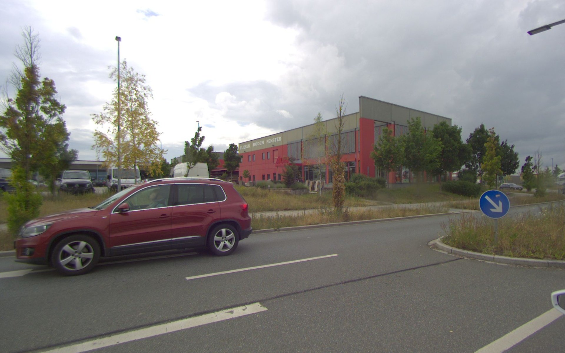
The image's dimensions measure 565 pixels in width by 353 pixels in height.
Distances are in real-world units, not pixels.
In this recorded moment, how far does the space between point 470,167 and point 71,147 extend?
47.5 meters

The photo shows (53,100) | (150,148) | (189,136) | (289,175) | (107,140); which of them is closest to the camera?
(53,100)

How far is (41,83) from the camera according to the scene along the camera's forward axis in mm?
7983

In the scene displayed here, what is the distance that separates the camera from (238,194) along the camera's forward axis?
258 inches

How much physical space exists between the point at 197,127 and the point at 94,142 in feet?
24.4

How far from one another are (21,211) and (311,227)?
8386 mm

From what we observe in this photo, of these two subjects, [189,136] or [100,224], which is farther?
[189,136]

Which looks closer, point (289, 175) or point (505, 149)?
point (289, 175)

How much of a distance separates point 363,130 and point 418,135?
8209 millimetres

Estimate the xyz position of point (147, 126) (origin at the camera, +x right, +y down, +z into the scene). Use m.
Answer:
(-6.87, -2.53, 14.50)

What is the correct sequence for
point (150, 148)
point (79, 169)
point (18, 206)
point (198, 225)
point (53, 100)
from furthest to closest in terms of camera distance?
1. point (79, 169)
2. point (150, 148)
3. point (53, 100)
4. point (18, 206)
5. point (198, 225)

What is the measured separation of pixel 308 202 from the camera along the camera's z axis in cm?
1890

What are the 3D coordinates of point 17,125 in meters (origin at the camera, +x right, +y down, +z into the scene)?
(-7.10, -1.37, 7.70)

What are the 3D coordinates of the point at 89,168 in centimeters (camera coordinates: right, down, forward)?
(-5149, -267, 7634)

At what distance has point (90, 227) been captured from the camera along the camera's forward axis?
5.18 meters

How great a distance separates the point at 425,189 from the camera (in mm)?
34194

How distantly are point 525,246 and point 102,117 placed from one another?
659 inches

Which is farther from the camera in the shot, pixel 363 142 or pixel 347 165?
pixel 347 165

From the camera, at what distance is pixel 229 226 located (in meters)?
6.33

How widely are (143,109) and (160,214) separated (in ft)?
37.6

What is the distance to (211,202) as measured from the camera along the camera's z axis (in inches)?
241

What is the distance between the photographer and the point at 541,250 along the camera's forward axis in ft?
18.7

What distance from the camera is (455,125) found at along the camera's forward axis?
32.0 metres
